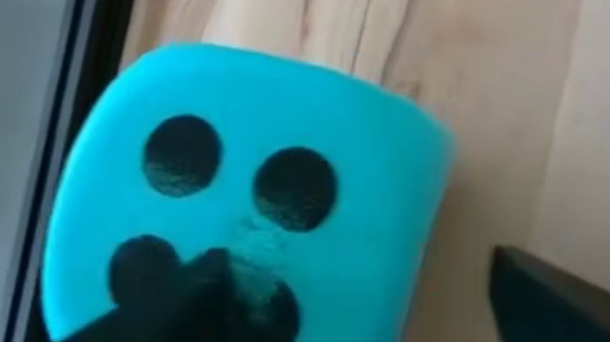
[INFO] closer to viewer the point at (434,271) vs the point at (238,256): point at (238,256)
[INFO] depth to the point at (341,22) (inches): 7.7
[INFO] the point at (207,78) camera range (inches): 4.4
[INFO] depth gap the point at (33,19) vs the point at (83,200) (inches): 62.8
